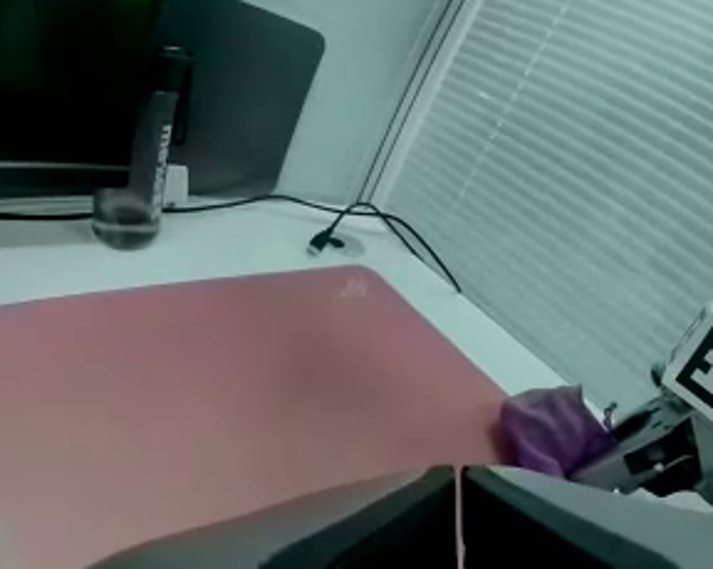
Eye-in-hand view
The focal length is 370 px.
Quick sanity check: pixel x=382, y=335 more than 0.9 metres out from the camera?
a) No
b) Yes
a) No
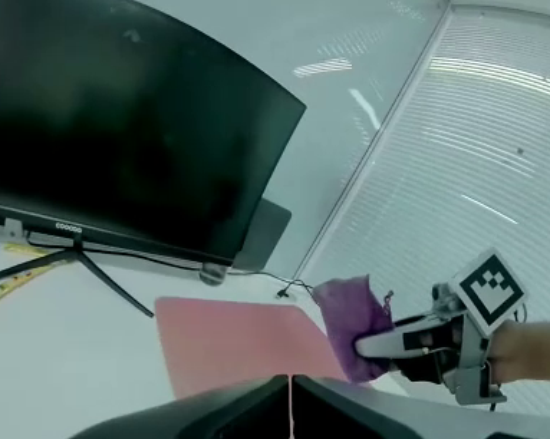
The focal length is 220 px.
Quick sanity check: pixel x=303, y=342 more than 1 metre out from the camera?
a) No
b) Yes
a) No
